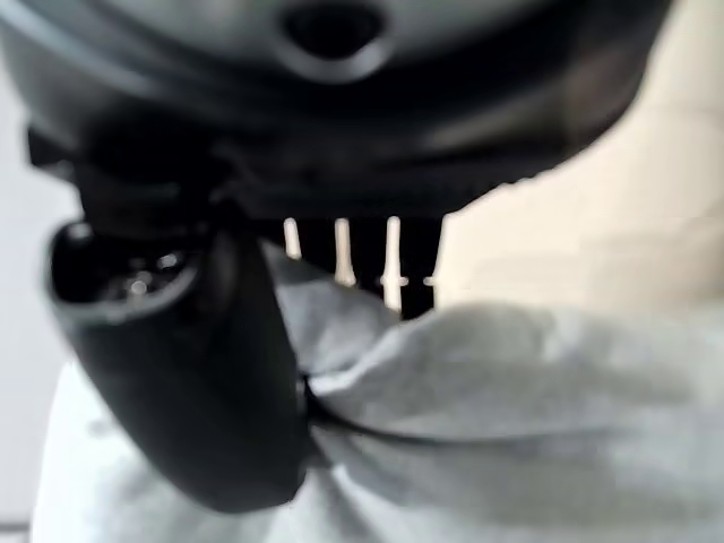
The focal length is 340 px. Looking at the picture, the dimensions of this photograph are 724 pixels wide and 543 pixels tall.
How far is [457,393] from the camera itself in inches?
4.77

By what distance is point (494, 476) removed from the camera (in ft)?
0.403

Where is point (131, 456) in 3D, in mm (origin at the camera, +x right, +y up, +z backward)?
(-86, -65, -129)

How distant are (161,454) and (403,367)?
7.4cm

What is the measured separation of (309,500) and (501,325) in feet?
0.322

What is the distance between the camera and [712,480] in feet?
0.396

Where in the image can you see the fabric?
[508,384]

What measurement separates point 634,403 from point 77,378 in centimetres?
22.1

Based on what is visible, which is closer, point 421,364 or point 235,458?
point 235,458

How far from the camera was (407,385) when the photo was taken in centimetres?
11.9

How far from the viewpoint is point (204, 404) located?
0.067 m

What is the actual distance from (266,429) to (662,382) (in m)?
0.152

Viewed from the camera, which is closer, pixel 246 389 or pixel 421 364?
pixel 246 389

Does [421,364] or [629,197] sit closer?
[421,364]

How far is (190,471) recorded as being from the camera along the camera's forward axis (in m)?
0.079

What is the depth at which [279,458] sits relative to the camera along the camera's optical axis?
9.0 cm

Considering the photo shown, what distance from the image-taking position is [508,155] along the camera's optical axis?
0.058m

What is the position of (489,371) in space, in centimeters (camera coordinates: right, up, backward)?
(4.7, -3.2, -12.5)
